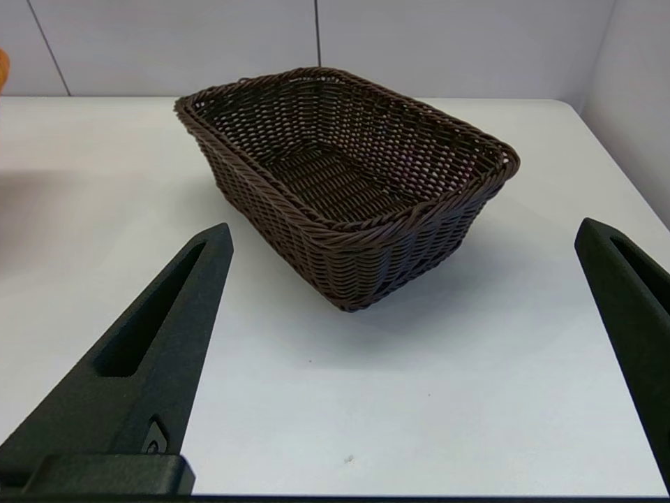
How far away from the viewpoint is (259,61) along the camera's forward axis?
2.235ft

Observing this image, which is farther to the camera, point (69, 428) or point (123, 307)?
point (123, 307)

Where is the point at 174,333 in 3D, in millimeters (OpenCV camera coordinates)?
(-30, 15, 86)

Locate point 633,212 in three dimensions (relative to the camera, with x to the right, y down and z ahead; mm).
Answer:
(300, -40, 433)

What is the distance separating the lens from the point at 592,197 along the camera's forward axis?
45.8 centimetres

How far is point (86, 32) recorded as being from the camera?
2.220ft

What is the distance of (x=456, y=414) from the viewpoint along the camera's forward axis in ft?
0.90

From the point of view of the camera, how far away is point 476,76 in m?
0.66

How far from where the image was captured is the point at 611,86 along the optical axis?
59.2 centimetres

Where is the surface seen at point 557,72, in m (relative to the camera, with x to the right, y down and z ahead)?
(0.330, -0.266, 0.648)

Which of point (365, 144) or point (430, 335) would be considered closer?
point (430, 335)

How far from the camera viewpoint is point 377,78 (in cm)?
68.1

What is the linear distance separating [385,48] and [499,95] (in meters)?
0.19

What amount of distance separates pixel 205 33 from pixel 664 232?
63.3 centimetres

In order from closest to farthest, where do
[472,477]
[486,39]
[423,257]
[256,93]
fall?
1. [472,477]
2. [423,257]
3. [256,93]
4. [486,39]

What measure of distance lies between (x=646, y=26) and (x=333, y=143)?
39.7 cm

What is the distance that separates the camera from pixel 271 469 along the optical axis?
0.839 feet

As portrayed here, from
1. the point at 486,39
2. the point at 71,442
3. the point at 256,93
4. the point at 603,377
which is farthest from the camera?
the point at 486,39

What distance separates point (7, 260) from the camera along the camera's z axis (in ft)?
1.42

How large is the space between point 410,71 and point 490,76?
12.1cm

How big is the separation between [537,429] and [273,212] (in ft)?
0.76

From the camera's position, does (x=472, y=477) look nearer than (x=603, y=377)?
Yes

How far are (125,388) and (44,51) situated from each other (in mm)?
814
